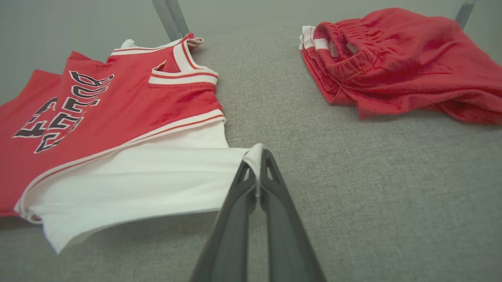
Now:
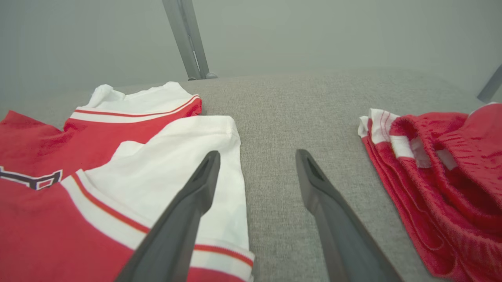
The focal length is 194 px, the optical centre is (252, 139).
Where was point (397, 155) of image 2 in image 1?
[316, 49]
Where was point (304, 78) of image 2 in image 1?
[267, 25]
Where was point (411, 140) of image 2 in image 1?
[329, 41]
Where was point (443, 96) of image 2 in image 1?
hidden
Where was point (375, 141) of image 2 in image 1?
[306, 47]
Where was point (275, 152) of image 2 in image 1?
[239, 67]
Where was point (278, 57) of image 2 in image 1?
[254, 23]
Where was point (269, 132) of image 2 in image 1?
[236, 58]
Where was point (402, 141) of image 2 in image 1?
[321, 41]
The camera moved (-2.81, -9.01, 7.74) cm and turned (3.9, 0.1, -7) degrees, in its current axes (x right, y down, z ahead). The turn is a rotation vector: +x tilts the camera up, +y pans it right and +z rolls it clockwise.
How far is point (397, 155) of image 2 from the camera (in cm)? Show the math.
Match in image 1: (316, 49)
Lens distortion: small
Corrected for the turn = (316, 49) rotated by (-3.9, -0.1, 7) degrees = (323, 73)
Shift in y = 73 - 155 = -82 px
Pixels from centre = 73 - 139 = -66 px
Depth = (focal length · move down - pixels from centre · move ahead) / shift = (194 · (-9.01) - (-66) · 7.74) / (-82) = (-1747.94 - (-510.84)) / (-82) = -1237.1 / (-82) = 15.1 cm
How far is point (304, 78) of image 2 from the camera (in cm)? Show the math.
Match in image 1: (267, 25)
Lens distortion: small
Corrected for the turn = (267, 25) rotated by (-3.9, -0.1, 7) degrees = (279, 45)
Shift in y = 45 - 78 = -33 px
Pixels from centre = 45 - 139 = -94 px
Depth = (focal length · move down - pixels from centre · move ahead) / shift = (194 · (-9.01) - (-94) · 7.74) / (-33) = (-1747.94 - (-727.56)) / (-33) = -1020.38 / (-33) = 30.9 cm
